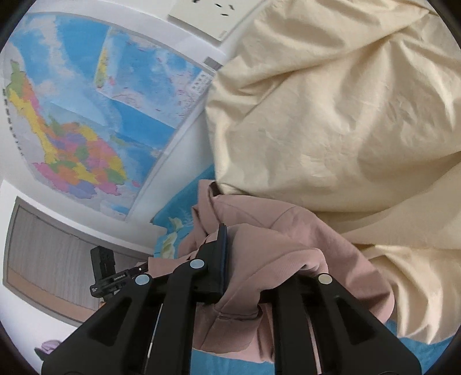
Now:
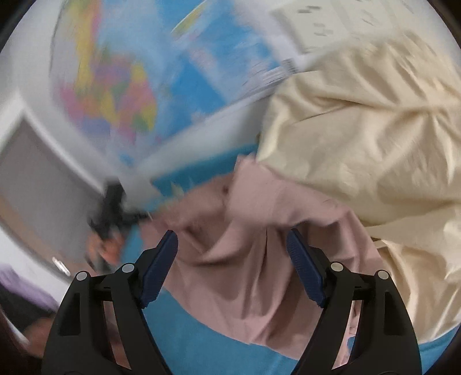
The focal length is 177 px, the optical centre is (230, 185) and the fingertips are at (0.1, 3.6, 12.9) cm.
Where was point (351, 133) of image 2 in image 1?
[299, 112]
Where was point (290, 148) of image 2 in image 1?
[243, 156]
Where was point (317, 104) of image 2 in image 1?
[249, 95]
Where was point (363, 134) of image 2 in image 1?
[315, 107]
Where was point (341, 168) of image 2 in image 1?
[302, 160]
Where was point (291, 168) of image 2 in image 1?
[250, 179]
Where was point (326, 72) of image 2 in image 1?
[244, 53]
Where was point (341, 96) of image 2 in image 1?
[269, 72]
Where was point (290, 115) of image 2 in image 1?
[229, 119]
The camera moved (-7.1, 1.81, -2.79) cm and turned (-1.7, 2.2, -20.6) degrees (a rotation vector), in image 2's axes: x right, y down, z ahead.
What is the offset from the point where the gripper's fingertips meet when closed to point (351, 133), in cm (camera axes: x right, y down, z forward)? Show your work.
Match in image 1: (299, 112)
Lens distortion: too large to triangulate
Depth by eye ≈ 17.8 cm
Right of the camera ≈ 15.2 cm
Down from the camera ≈ -6.5 cm
From the fingertips = (right, down, depth) - fingertips = (15.2, -6.5, 17.8) - (0.1, 3.6, 12.9) = (15.1, -10.1, 4.9) cm
Between the fingers? no
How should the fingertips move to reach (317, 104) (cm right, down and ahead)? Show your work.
Match in image 1: (249, 95)
Lens distortion: too large to triangulate
Depth by eye ≈ 20.6 cm
Right of the camera ≈ 11.9 cm
Down from the camera ≈ -11.2 cm
From the fingertips = (right, down, depth) - fingertips = (11.9, -11.2, 20.6) - (0.1, 3.6, 12.9) = (11.8, -14.8, 7.7) cm
Between the fingers? no
